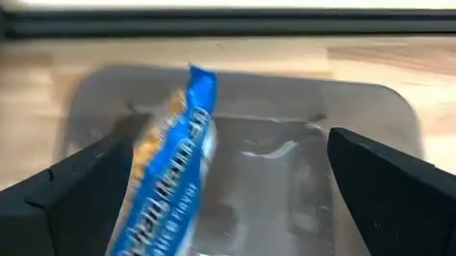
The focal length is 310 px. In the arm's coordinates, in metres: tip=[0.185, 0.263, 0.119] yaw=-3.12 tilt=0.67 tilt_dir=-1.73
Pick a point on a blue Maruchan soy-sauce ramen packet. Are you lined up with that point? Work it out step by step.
Blue Maruchan soy-sauce ramen packet: at (164, 217)
Going straight down, the gripper lands at: (213, 152)
Error right in the picture ≈ -0.022 m
Error up in the picture ≈ -0.029 m
Picture right, in the arm's axes = (cos(yaw), sin(yaw)) = (cos(-3.12), sin(-3.12)) = (-1.000, -0.022)
Picture up, in the arm's axes = (-sin(yaw), cos(yaw)) = (0.022, -1.000)
Move = error right × picture right + error up × picture up = -0.022 × (-1.000, -0.022) + (-0.029) × (0.022, -1.000) = (0.021, 0.029) m
Goal = tip + move = (0.185, 0.263) + (0.021, 0.029) = (0.206, 0.292) m
Length of the move = √(0.021² + 0.029²) = 0.036 m
Lined up (within 0.02 m)? 0.036 ≥ 0.02, so no
